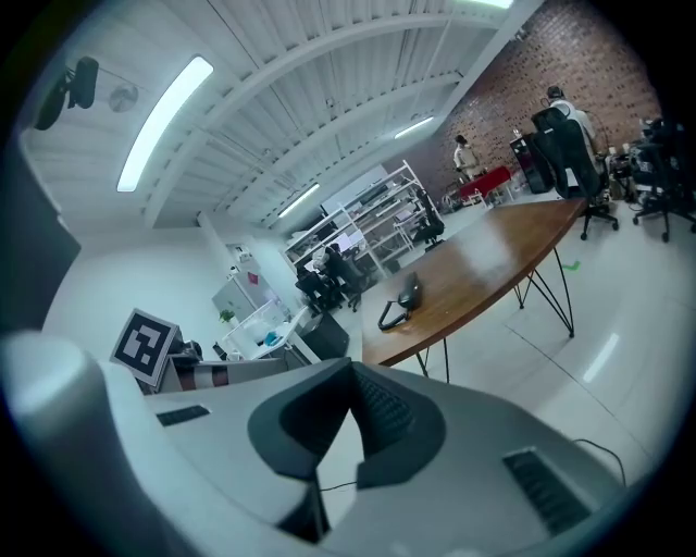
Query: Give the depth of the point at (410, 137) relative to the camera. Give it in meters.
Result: 3.46 meters
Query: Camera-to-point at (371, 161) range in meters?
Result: 3.59 meters
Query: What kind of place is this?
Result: It looks like an open workshop or office space with a brick wall and a white ceiling.
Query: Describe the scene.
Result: A gripper with dark fingers is in the foreground, facing a long wooden table with thin metal legs and a black object on top. Behind it are white shelves, black office chairs and a few people in a large room. Bright strip lights hang from the white ceiling, and one wall is brick.
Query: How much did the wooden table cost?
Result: The photo doesn't show the table's price, so I can't tell.
